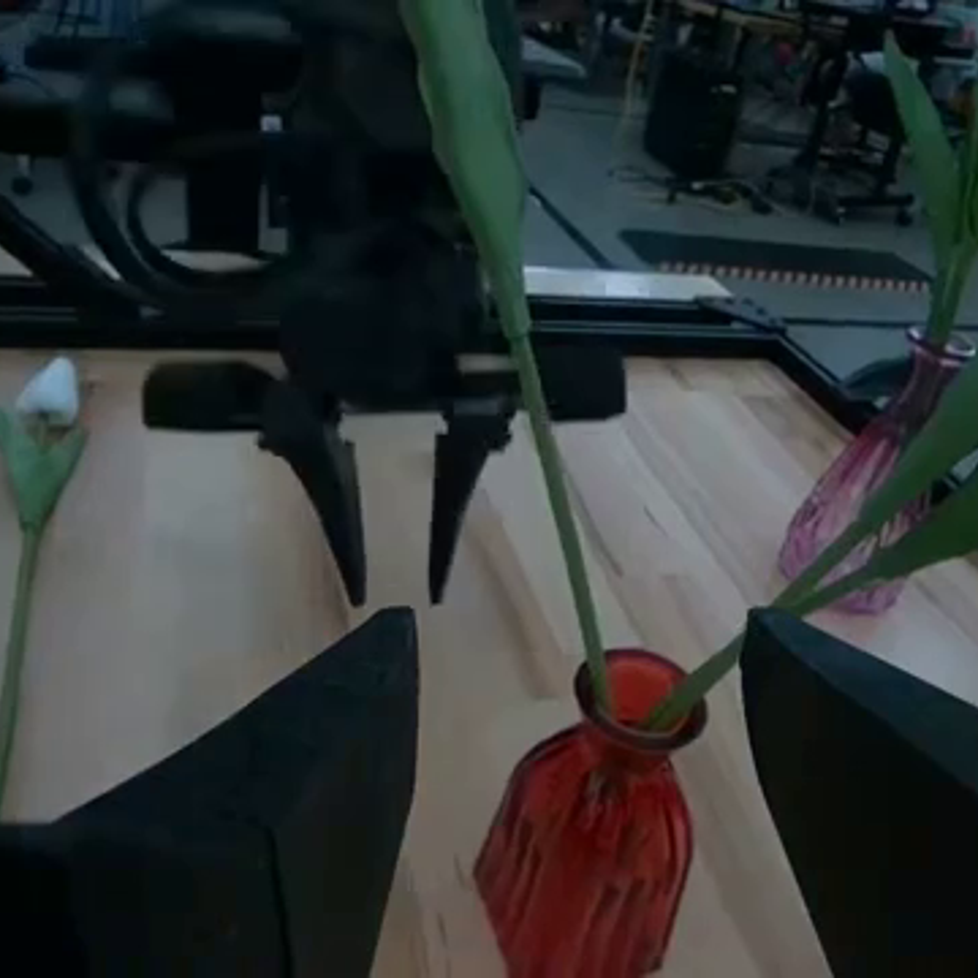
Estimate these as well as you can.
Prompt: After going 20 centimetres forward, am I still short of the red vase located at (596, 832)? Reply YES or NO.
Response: NO

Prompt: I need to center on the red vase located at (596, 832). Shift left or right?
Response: Looks like right.

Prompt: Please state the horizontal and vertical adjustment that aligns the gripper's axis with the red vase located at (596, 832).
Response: The gripper should go 1.3 centimetres right and 11.2 centimetres down.

